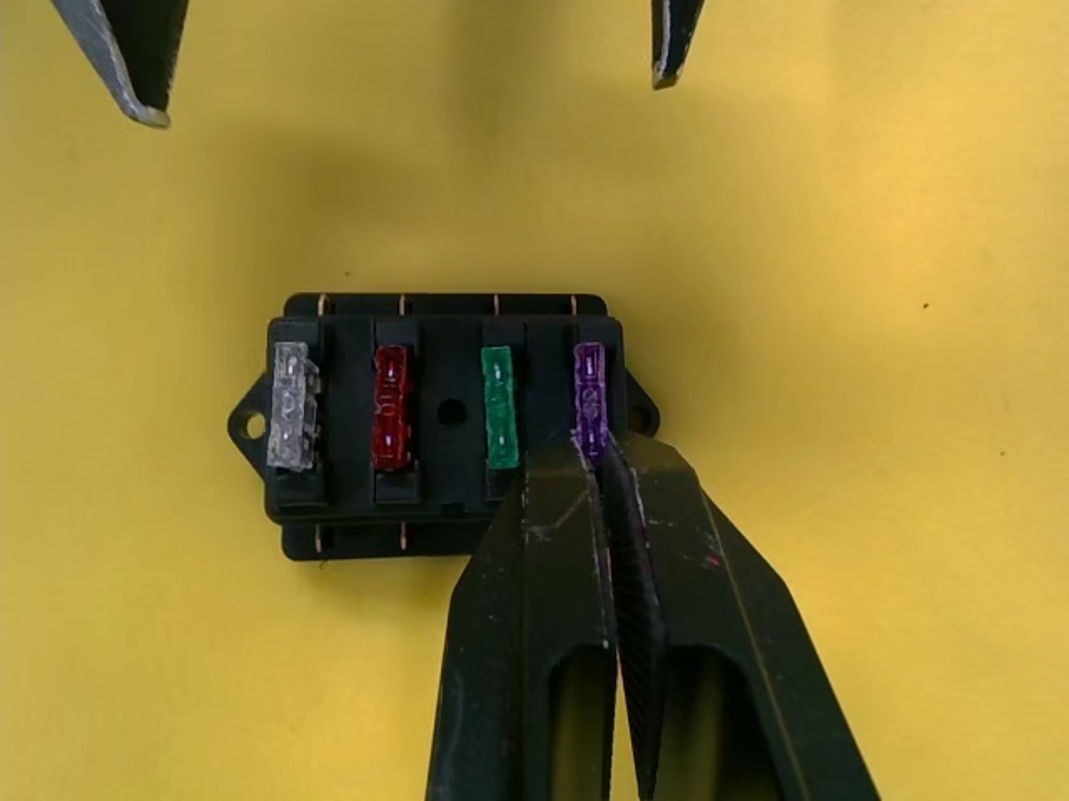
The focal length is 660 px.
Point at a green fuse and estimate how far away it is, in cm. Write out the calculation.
Location: (503, 446)
Endpoints: (496, 348), (504, 468)
Size in pixels = √((504 - 496)² + (468 - 348)²) = 120 px
Actual size ≈ 2.0 cm
Distance from the camera = focal length · actual size / size in pixels = 660 · 2.0 / 120 = 11.0 cm
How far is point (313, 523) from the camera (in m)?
0.112
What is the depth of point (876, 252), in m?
0.137
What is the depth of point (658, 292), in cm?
13.2
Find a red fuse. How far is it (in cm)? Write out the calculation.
Location: (391, 429)
Endpoints: (390, 470), (393, 346)
Size in pixels = √((393 - 390)² + (470 - 346)²) = 124 px
Actual size ≈ 2.1 cm
Distance from the camera = focal length · actual size / size in pixels = 660 · 2.1 / 124 = 11.2 cm
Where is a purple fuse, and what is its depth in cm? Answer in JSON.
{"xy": [592, 418], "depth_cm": 10.4}
